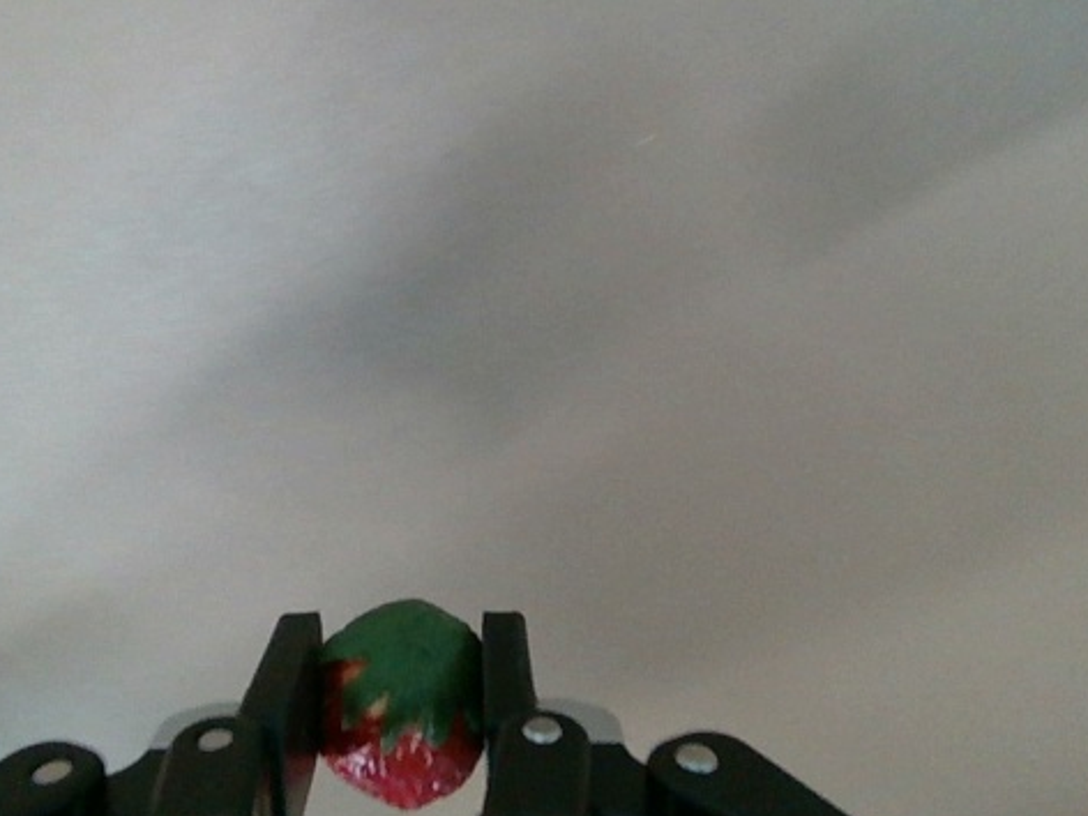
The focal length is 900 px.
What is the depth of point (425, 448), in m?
0.328
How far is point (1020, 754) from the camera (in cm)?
33.4
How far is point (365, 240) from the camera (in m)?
0.294
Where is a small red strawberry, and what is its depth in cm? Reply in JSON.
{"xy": [399, 674], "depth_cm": 14.3}
